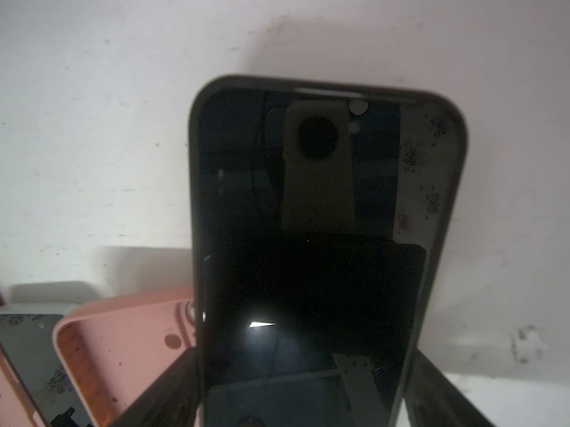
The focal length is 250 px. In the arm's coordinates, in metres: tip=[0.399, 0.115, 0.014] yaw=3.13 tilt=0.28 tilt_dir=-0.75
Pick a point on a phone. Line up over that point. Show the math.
Phone: at (307, 228)
Spot straight below the gripper: (297, 360)
Error right in the image ≈ 0.003 m
Error up in the image ≈ 0.050 m
Image right, in the arm's axes = (cos(yaw), sin(yaw)) = (cos(3.13), sin(3.13)) = (-1.000, 0.012)
Image up, in the arm's axes = (-sin(yaw), cos(yaw)) = (-0.012, -1.000)
Move = error right · image right + error up · image up = 0.003 · (-1.000, 0.012) + 0.050 · (-0.012, -1.000) = (-0.004, -0.050) m
Target = tip + move = (0.399, 0.115) + (-0.004, -0.050) = (0.395, 0.065) m
Distance to move = √((-0.004)² + (-0.050)²) = 0.050 m
Lined up before moving (within 0.02 m)? 0.050 ≥ 0.02, so no
